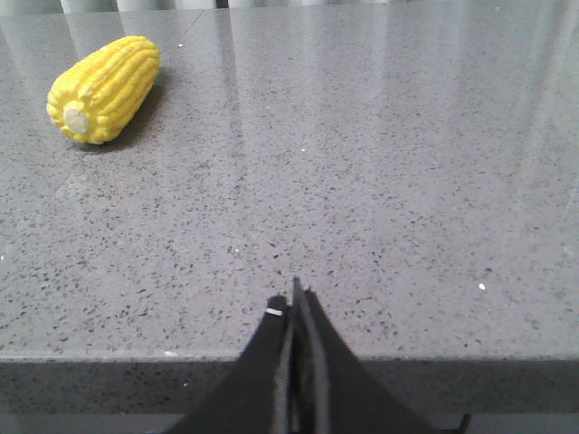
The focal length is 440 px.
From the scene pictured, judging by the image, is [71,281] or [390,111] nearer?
[71,281]

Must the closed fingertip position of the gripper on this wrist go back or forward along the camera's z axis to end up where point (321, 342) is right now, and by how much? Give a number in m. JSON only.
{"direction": "back", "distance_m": 0.030}

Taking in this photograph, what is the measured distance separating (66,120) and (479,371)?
27.2 cm

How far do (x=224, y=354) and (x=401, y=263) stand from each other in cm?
9.0

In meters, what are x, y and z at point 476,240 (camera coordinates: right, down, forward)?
(0.092, 0.017, 0.217)

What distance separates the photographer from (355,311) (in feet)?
0.60

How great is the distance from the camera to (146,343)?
0.17 metres

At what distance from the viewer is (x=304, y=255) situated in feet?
0.70

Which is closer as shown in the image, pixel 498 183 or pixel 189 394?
pixel 189 394

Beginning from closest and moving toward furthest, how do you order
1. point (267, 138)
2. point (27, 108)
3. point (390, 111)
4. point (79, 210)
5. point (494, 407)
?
point (494, 407)
point (79, 210)
point (267, 138)
point (390, 111)
point (27, 108)

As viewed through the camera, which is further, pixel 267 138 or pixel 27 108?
pixel 27 108

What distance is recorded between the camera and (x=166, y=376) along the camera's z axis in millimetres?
171

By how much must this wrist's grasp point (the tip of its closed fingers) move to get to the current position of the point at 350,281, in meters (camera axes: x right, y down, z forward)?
(0.025, 0.001, 0.081)

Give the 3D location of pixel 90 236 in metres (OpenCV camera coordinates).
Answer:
(-0.102, 0.015, 0.231)

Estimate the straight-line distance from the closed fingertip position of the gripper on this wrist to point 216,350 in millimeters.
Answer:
66

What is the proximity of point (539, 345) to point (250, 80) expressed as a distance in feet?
1.09

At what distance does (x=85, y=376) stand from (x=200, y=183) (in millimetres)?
129

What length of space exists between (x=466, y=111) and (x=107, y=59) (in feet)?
0.89

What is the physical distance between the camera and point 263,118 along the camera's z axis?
345 millimetres

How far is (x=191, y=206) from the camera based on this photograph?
250 millimetres

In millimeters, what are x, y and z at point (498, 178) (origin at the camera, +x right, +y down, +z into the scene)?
(124, -16, 263)

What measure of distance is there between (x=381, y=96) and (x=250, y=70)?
0.464 feet

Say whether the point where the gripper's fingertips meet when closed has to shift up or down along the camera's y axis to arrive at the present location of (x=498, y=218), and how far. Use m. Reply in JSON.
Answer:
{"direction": "up", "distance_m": 0.026}

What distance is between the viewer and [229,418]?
0.211 ft

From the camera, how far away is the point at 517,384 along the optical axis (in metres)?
0.17

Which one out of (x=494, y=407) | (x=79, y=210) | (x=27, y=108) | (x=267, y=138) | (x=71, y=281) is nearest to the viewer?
(x=494, y=407)

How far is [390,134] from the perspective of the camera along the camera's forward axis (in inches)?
12.41
